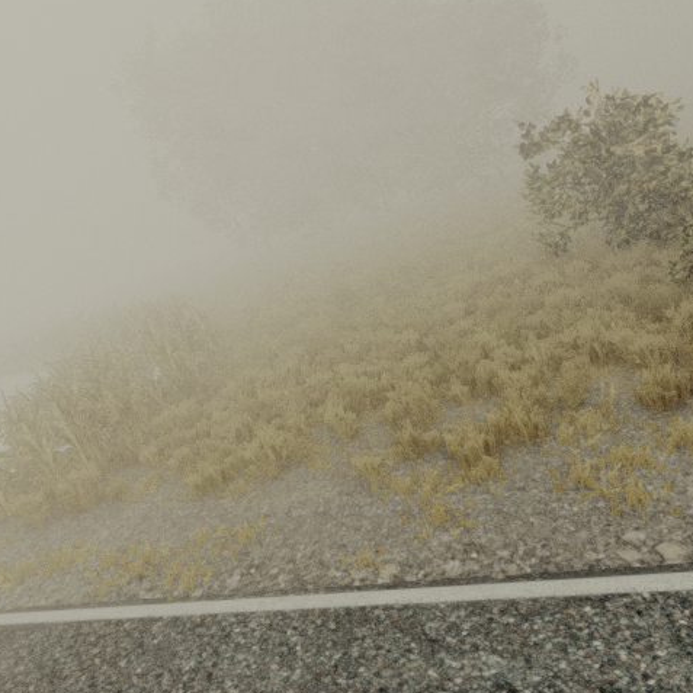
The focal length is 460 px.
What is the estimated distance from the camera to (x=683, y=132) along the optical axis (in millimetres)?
27111

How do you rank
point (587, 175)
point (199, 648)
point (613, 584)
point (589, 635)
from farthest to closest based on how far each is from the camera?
point (587, 175) → point (199, 648) → point (613, 584) → point (589, 635)

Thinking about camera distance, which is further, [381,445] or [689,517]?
[381,445]

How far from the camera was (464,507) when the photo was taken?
5183 millimetres

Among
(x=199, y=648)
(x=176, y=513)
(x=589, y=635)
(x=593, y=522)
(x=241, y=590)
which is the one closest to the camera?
(x=589, y=635)

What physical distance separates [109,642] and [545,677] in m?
3.92

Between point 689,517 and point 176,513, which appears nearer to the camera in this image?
point 689,517

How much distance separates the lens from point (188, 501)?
6.85 m

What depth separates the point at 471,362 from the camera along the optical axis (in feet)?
25.4

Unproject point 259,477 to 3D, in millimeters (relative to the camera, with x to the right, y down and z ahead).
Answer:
(-1320, 1925, 6880)

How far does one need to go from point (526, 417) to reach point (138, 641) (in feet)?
15.8

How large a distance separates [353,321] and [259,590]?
870cm

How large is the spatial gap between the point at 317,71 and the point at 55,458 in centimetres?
3376

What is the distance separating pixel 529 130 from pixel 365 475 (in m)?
9.05

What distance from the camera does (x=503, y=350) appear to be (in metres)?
8.07

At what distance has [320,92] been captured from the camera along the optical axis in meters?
33.6

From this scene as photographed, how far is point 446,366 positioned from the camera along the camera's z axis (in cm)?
810

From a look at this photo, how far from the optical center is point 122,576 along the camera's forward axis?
569 centimetres

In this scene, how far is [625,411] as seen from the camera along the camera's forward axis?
19.5 feet

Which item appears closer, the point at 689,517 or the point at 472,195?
the point at 689,517

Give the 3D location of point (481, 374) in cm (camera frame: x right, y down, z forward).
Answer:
(205, 41, 740)

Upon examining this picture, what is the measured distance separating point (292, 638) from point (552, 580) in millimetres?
2194

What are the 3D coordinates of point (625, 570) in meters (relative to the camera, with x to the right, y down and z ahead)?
(2.17, 1.75, 3.94)
